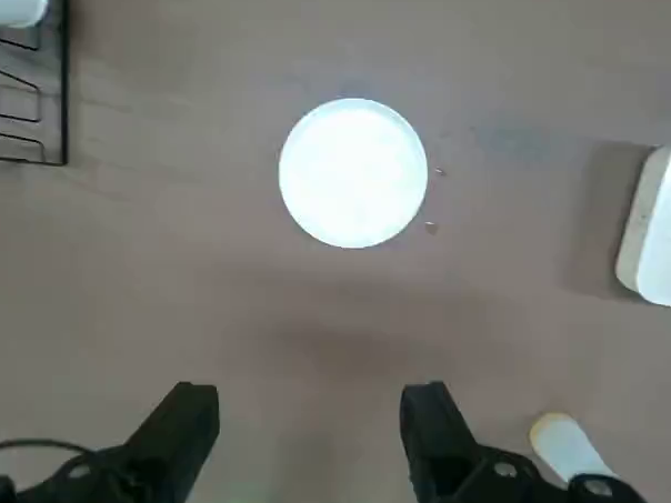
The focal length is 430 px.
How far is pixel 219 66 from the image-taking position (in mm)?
542

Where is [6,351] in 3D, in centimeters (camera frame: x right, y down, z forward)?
(-46.7, 14.2, 60.8)

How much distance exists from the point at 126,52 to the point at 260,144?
0.203 metres

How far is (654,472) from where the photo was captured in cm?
61.1

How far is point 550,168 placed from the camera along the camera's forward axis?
55.0 centimetres

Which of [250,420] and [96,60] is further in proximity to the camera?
[250,420]

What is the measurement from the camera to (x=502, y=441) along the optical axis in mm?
610

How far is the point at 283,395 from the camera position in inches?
23.89

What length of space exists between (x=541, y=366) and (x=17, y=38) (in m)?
0.806

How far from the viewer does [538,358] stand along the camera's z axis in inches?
23.19

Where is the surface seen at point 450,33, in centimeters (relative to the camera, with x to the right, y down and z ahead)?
(14.2, -26.9, 52.9)

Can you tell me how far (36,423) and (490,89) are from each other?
78.3cm

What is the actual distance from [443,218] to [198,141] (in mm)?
334

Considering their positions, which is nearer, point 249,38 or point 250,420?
point 249,38

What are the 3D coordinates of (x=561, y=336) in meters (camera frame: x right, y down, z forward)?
(0.311, 0.118, 0.584)

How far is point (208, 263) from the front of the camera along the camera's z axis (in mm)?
581

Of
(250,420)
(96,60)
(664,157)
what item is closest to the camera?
(664,157)

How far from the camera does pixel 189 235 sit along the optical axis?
57.6 cm

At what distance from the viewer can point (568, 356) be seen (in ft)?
1.929

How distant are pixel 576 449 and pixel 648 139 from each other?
400mm

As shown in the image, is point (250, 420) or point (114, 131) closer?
point (114, 131)

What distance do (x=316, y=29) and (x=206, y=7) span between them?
0.139 m

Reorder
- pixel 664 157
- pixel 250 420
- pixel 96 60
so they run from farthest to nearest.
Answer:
pixel 250 420 > pixel 96 60 > pixel 664 157
